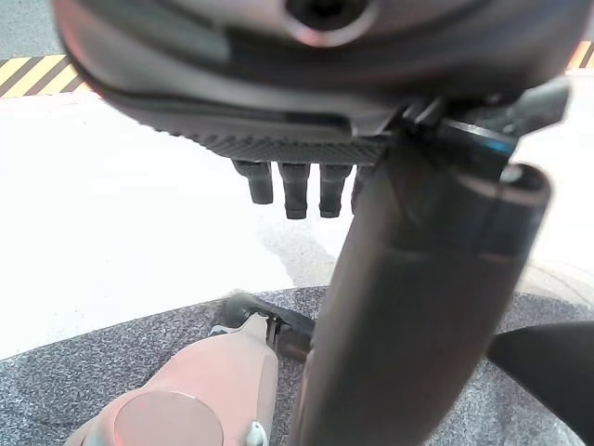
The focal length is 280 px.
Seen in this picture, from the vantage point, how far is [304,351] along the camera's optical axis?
45.2 cm

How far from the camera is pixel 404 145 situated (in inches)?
2.52

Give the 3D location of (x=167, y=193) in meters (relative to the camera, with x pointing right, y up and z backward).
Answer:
(-0.247, 0.067, -0.486)

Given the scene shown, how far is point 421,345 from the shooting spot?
0.238 ft

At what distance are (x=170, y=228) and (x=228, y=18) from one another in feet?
1.602

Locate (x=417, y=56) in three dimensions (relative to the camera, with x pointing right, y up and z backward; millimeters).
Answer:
(21, 35, -56)

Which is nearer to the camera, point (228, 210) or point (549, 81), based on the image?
point (549, 81)

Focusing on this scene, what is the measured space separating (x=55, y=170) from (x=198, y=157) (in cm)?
23.2

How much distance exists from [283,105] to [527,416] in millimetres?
724

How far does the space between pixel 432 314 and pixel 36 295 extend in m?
0.594

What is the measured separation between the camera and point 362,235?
0.071 m

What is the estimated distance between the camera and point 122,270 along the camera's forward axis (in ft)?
1.526

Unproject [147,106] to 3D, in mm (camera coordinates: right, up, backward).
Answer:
(-37, 28, -64)

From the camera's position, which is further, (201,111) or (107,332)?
(107,332)

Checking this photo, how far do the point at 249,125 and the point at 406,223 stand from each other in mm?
42

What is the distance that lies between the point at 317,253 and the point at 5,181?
0.532 meters

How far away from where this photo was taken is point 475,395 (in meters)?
0.514

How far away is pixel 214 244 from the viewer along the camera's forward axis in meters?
0.487

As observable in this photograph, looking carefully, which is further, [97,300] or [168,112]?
[97,300]

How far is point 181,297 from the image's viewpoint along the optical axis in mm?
473

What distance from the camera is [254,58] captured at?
5.4cm
